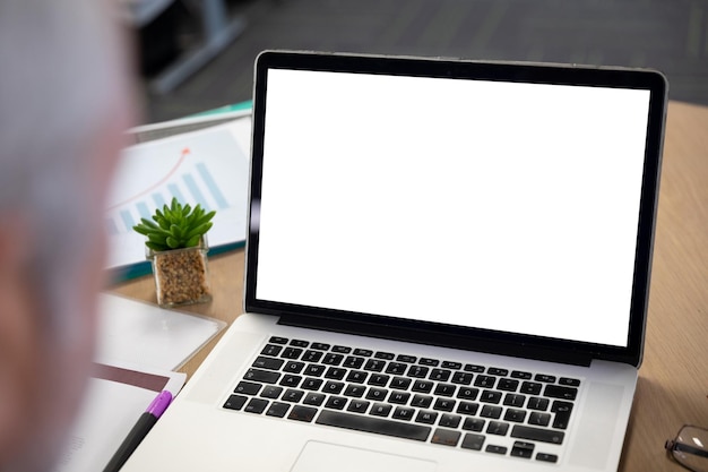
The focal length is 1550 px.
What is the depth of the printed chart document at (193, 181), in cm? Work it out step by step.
Edge pixels: (248, 116), (109, 268)
Actual size: about 21.1 cm
Size in the image = sqrt((248 - 109)^2 + (268 - 116)^2) = 206 px
Distance from the camera = focal length * actual size / size in the image = 1550 * 21.1 / 206 = 158.8 cm
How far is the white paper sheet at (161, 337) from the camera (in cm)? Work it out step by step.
Edge pixels: (101, 297), (224, 327)
Actual size: about 11.1 cm
Size in the image = sqrt((224 - 101)^2 + (327 - 297)^2) = 127 px
Distance from the camera = focal length * actual size / size in the image = 1550 * 11.1 / 127 = 135.5 cm
